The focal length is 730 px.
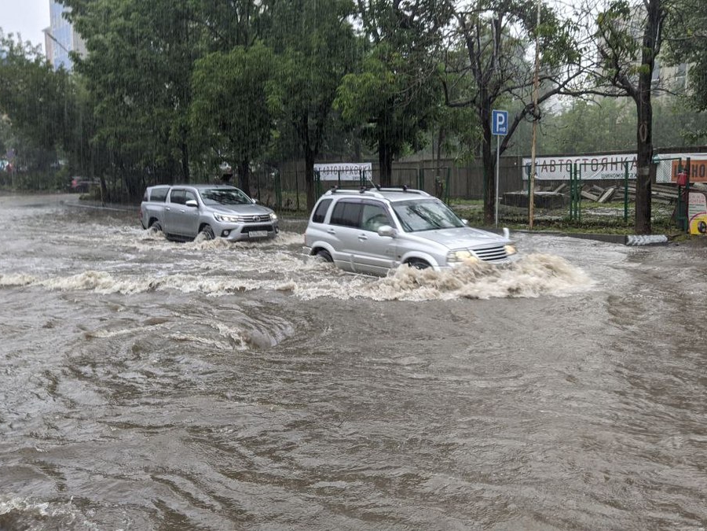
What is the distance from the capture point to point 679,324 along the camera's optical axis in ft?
27.8

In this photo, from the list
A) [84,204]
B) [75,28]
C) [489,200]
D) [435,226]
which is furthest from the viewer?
[84,204]

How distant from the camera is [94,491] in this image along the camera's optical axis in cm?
466

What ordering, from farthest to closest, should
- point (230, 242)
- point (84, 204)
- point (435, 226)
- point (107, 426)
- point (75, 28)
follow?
point (84, 204) > point (75, 28) > point (230, 242) > point (435, 226) > point (107, 426)

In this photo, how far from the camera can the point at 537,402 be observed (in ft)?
19.6

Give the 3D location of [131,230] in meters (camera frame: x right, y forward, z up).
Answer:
(-7.22, 24.10, 1.15)

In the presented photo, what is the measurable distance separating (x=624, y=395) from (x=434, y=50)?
16032 mm

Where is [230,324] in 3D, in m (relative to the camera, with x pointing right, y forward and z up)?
(-1.55, 9.28, -0.74)

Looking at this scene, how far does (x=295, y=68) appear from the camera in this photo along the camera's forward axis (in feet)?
75.7

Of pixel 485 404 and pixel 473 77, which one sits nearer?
pixel 485 404

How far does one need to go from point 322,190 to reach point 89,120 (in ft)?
46.8

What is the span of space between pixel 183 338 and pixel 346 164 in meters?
28.7

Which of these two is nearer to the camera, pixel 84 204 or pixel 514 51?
pixel 514 51

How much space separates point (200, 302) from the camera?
10.8 metres

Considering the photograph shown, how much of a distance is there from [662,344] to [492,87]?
14.5 m

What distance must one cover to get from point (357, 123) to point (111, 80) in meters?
13.7

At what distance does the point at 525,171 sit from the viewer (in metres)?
33.5

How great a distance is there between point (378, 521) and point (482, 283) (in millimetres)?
6708

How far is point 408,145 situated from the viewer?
25030 millimetres

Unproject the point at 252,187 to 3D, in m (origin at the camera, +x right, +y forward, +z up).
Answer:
(-4.95, 36.07, 3.82)

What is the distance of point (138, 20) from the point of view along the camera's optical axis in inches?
1159

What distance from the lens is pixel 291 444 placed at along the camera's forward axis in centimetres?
530

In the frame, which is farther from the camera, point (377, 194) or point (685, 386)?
point (377, 194)
